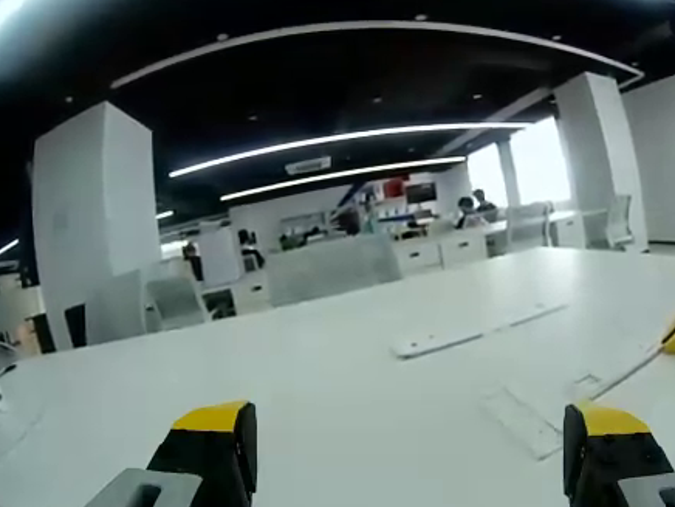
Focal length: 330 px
| pixel column 277, row 276 depth | 1.21 m |
| pixel column 308, row 171 depth | 5.61 m |
| pixel column 644, row 222 depth | 2.81 m |
| pixel column 613, row 461 depth | 0.05 m |
| pixel column 674, row 172 depth | 2.55 m |
